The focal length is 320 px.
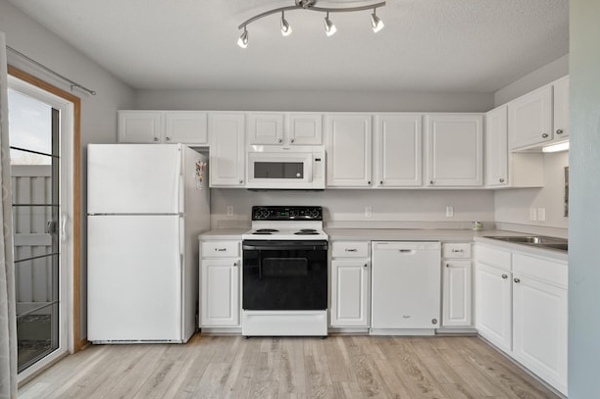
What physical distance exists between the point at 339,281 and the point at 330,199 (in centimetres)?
98

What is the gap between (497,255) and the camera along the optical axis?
260 centimetres

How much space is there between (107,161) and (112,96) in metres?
0.85

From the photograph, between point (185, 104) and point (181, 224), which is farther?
point (185, 104)

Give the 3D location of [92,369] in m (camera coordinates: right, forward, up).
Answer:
(-1.50, 2.31, -1.23)

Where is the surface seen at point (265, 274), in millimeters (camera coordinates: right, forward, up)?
(-309, 2845, -659)

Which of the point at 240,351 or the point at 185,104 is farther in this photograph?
the point at 185,104

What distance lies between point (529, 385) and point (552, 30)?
2.45m

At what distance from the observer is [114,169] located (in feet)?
8.68

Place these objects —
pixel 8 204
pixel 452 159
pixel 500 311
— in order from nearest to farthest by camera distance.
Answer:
1. pixel 8 204
2. pixel 500 311
3. pixel 452 159

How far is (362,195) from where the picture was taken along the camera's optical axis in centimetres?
357

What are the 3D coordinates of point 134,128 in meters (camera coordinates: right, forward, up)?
(-1.65, 3.21, 0.70)

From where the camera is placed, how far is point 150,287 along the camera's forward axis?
8.72 feet

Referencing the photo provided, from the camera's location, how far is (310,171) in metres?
3.16

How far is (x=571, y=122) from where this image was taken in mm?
1038

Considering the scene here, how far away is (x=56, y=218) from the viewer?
8.19ft

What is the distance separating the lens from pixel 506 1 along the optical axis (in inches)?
78.0

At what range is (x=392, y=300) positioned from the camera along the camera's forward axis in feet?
9.52

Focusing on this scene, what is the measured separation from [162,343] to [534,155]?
3656 mm

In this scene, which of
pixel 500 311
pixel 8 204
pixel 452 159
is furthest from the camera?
pixel 452 159

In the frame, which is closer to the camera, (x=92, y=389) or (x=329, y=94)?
(x=92, y=389)

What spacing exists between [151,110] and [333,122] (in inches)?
75.6

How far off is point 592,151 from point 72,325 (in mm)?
3307
